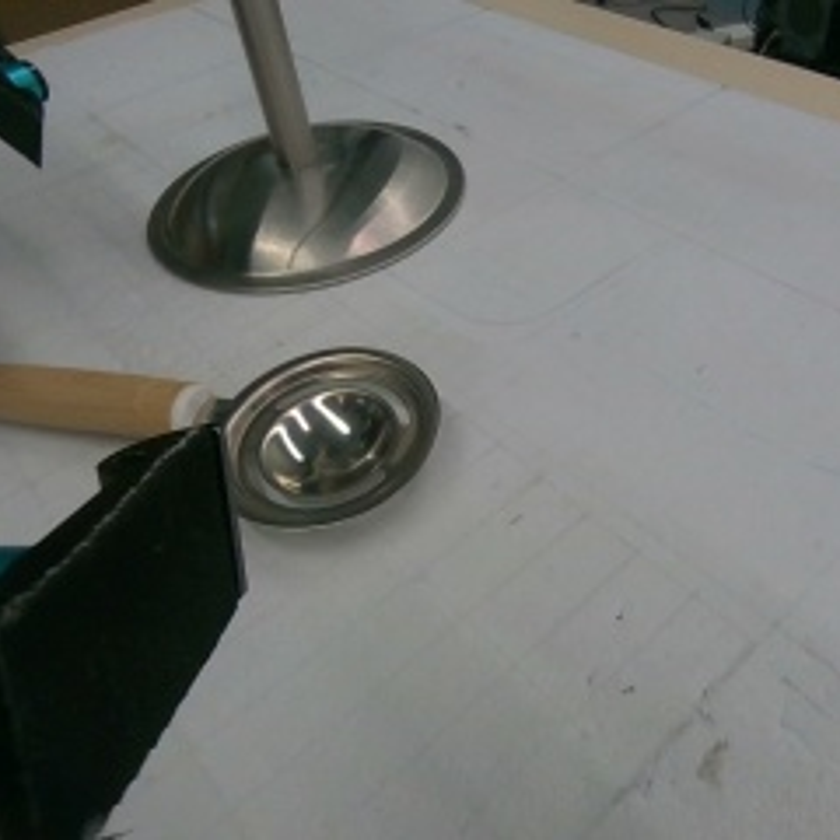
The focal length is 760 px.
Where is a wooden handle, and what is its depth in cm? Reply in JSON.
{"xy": [61, 397], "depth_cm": 24.8}
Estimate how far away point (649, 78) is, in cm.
42.5
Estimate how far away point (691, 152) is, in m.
0.36
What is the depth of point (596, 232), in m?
0.32
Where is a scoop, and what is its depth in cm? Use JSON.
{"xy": [327, 428], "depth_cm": 24.1}
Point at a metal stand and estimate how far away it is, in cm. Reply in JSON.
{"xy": [313, 201], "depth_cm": 34.5}
